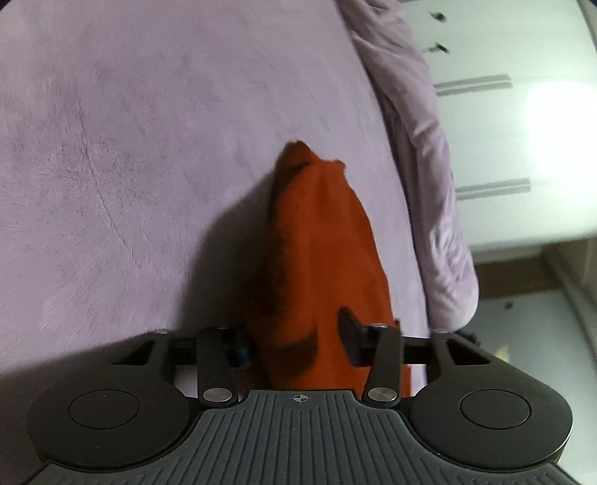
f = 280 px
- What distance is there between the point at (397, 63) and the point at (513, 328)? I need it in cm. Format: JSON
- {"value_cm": 279.1}
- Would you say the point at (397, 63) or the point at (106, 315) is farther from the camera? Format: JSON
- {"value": "point at (397, 63)"}
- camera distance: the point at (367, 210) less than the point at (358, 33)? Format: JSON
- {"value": true}
